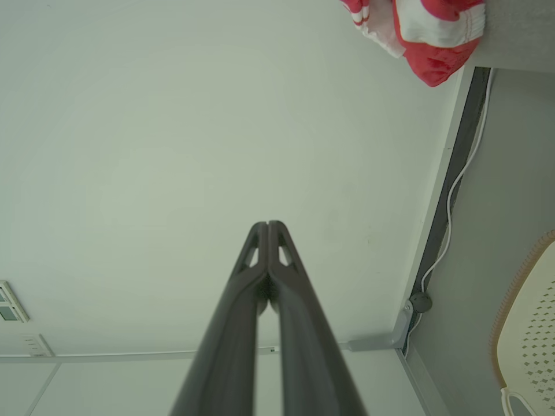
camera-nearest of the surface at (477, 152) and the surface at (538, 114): The surface at (538, 114).
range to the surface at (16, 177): 56.8 cm.
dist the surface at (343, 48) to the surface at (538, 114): 34.1 cm.
